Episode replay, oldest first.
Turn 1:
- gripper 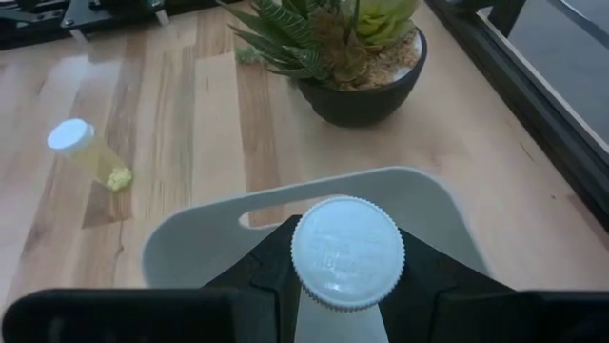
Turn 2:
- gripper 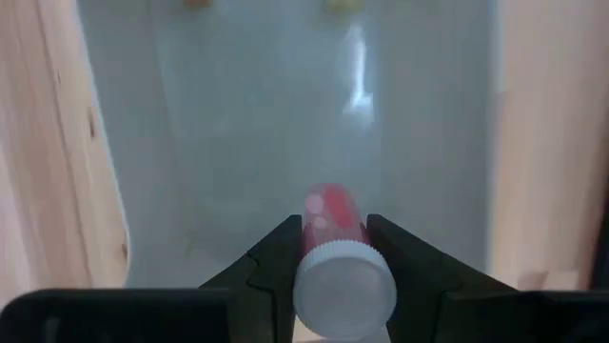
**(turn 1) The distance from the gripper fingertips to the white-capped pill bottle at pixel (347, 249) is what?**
38 mm.

